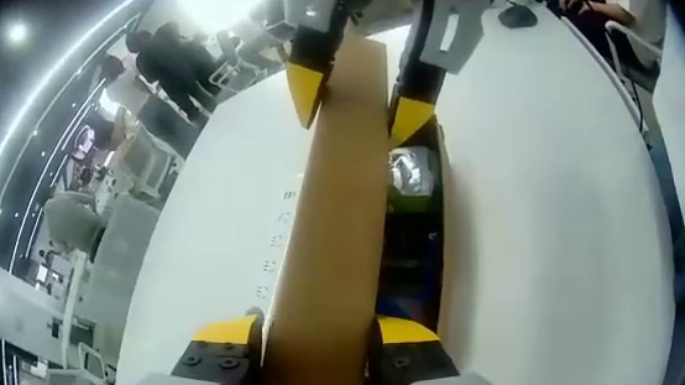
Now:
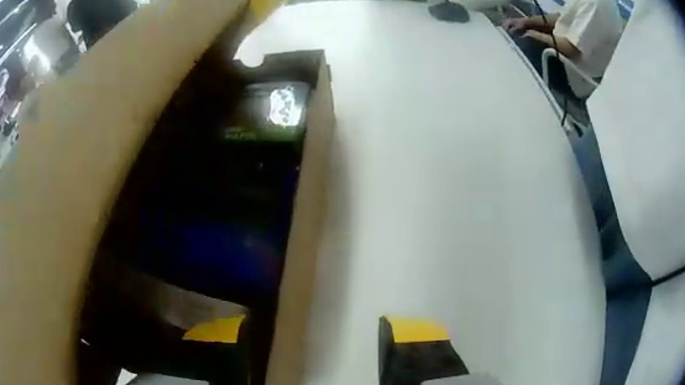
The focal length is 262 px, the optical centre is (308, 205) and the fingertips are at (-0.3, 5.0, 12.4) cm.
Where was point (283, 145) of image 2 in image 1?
[421, 215]
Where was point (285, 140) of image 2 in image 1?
[421, 210]
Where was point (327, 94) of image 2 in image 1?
[444, 154]
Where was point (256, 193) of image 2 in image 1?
[404, 263]
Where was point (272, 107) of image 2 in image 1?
[402, 177]
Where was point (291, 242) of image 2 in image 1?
[442, 300]
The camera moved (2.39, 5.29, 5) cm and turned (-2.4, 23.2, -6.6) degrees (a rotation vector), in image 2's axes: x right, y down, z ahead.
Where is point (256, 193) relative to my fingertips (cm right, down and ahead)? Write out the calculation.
Match in image 1: (404, 263)
Lens distortion: too large to triangulate
Estimated depth ~ 18.1 cm
Right of the camera = (x - centre x) * depth / focal length = (256 - 308) * 18.1 / 262 = -3.6 cm
Down from the camera = (y - centre y) * depth / focal length = (193 - 205) * 18.1 / 262 = -0.8 cm
From the fingertips = (right, down, depth) - fingertips = (-3.6, -0.8, 18.1) - (-0.3, 5.0, 12.4) = (-3.3, -5.8, 5.7) cm
Would closing now pinch that exact spot? no
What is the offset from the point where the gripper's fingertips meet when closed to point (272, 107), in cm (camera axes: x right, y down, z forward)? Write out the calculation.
Match in image 1: (402, 177)
Lens distortion: too large to triangulate
Estimated depth ~ 22.1 cm
Right of the camera ~ -3.2 cm
Down from the camera ~ -8.8 cm
From the fingertips = (right, down, depth) - fingertips = (-3.2, -8.8, 22.1) - (-0.3, 5.0, 12.4) = (-2.9, -13.8, 9.7) cm
Would closing now pinch that exact spot? no
